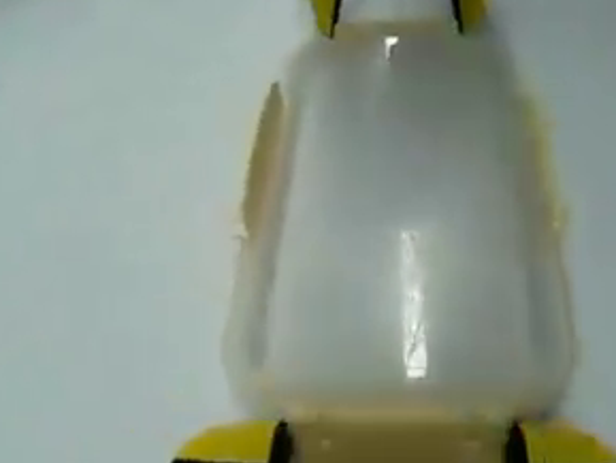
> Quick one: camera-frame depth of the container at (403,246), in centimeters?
15.4cm.
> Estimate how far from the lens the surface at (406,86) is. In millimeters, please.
That's 196mm.
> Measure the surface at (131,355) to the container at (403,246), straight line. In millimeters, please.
They're about 109mm apart.
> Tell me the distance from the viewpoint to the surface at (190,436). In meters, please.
It's roughly 0.137m from the lens.
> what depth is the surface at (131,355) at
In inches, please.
Depth: 6.1in.
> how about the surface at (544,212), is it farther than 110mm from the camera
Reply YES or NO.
YES
